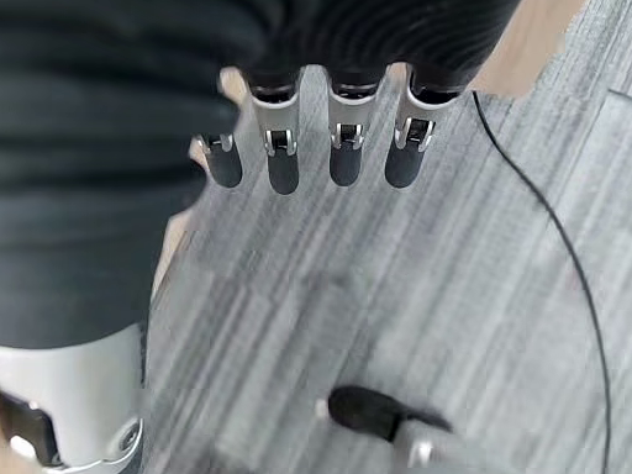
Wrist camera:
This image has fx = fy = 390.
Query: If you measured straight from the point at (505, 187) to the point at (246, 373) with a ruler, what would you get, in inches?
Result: 18.7 inches.
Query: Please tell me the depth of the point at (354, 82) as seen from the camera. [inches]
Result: 5.1 inches.
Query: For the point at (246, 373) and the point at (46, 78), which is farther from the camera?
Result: The point at (246, 373).
